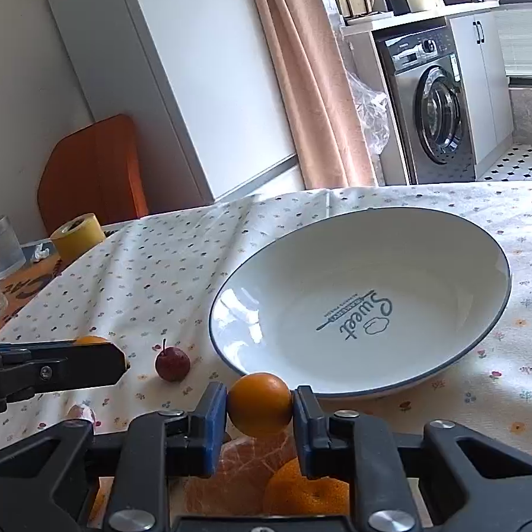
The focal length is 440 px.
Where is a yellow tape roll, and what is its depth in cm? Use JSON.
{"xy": [79, 234], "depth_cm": 61.2}
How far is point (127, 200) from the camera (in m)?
1.135
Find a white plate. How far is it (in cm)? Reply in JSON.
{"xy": [360, 303], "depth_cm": 32.1}
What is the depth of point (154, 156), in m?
1.190
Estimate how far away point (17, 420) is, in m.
0.334
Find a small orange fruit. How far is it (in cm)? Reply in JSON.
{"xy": [257, 400], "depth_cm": 12.8}
